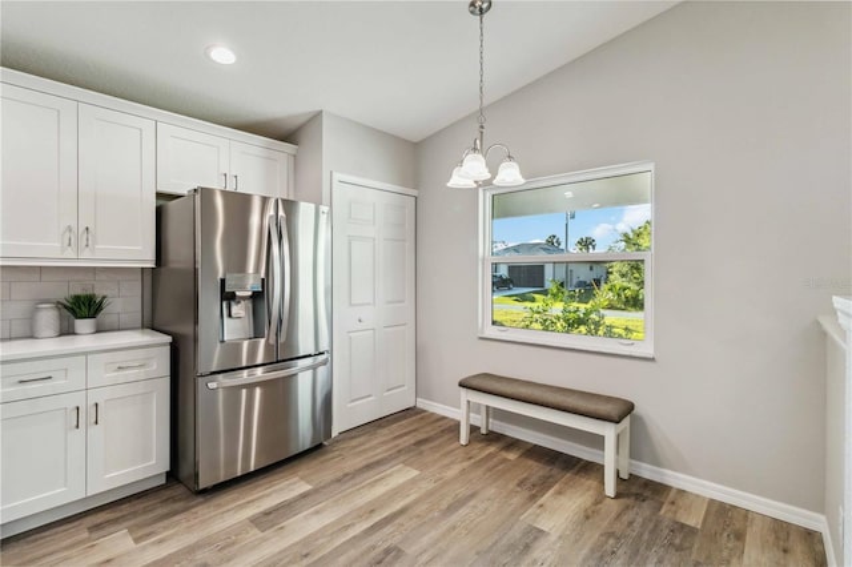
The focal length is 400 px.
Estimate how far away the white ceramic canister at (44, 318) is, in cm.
247.1
